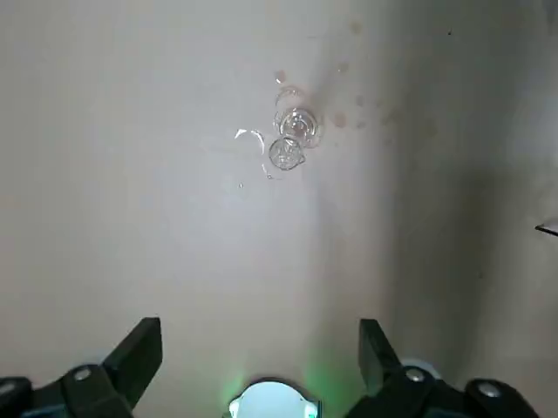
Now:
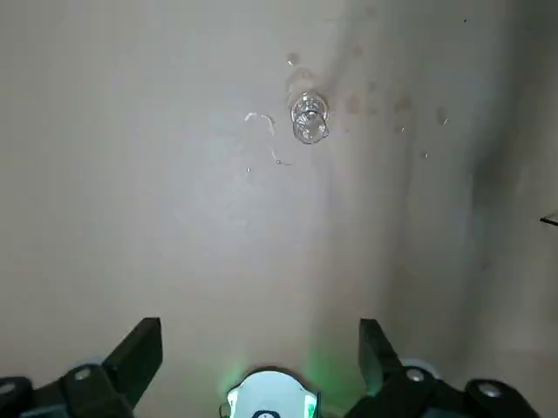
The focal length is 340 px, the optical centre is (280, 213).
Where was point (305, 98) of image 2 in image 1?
[294, 114]
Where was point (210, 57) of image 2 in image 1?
[199, 76]
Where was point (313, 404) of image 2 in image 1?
[314, 414]
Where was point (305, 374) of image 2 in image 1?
[306, 383]
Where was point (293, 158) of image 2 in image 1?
[284, 173]
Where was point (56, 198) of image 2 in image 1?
[56, 216]
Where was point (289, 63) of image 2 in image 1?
[277, 81]
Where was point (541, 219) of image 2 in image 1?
[536, 228]
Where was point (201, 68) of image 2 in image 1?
[191, 87]
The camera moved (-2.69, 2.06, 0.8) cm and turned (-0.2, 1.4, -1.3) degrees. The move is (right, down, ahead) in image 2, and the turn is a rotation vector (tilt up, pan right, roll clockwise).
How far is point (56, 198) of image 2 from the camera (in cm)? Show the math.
Same point in image 1: (56, 216)
Lens distortion: small
With the camera's turn undone = (56, 216) rotated by (0.2, -1.4, 1.3) degrees = (44, 210)
Parallax in x = 44 - 56 = -12 px
Pixels from centre = 44 - 280 = -236 px
Depth = (focal length * move right - pixels from centre * move ahead) / parallax = (340 * (-2.69) - (-236) * 0.8) / (-12) = (-914.6 - (-188.8)) / (-12) = -725.8 / (-12) = 60.5 cm
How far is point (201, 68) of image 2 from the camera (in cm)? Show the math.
Same point in image 1: (191, 87)
Lens distortion: small
With the camera's turn undone = (191, 87) rotated by (0.2, -1.4, 1.3) degrees = (185, 83)
Parallax in x = 185 - 201 = -16 px
Pixels from centre = 185 - 280 = -95 px
Depth = (focal length * move right - pixels from centre * move ahead) / parallax = (340 * (-2.69) - (-95) * 0.8) / (-16) = (-914.6 - (-76)) / (-16) = -838.6 / (-16) = 52.4 cm
